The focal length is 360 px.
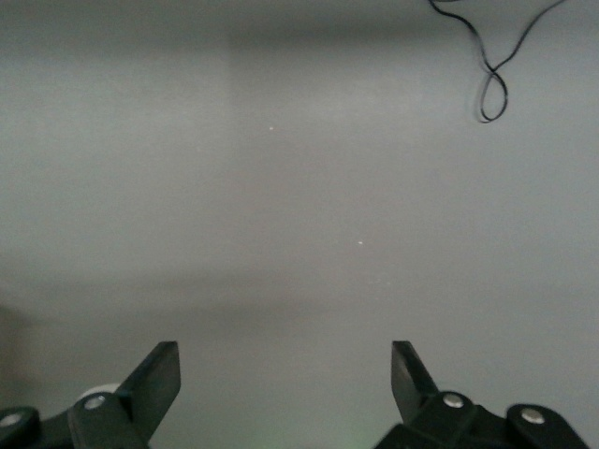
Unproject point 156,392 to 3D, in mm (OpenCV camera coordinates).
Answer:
(-52, 60, 129)

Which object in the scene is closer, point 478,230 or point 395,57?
point 395,57

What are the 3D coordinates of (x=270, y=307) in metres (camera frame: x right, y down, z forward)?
(-0.055, 0.140, 0.623)

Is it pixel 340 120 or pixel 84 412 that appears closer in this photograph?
pixel 84 412

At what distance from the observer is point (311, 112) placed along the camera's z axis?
22.17 inches

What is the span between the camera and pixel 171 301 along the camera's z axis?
2.053ft

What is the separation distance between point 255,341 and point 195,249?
194mm

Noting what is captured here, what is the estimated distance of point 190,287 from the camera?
2.034 ft

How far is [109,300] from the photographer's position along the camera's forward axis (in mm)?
629

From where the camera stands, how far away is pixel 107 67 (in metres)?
0.559

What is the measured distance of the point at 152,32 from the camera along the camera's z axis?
548mm

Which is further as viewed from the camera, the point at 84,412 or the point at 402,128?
the point at 402,128

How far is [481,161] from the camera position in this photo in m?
0.569

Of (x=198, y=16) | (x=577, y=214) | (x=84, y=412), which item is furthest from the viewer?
(x=577, y=214)

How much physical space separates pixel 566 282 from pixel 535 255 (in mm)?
74

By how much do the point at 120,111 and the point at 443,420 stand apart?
62.2cm

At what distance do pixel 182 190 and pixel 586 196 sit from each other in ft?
2.139

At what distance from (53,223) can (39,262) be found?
0.252ft

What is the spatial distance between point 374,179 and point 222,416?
50.9 cm

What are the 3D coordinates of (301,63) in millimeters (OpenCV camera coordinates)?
(0, -249, 550)

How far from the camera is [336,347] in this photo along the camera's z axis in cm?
63.3

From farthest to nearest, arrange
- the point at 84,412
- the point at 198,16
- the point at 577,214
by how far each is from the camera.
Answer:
the point at 577,214 → the point at 198,16 → the point at 84,412

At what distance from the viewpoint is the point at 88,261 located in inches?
24.29
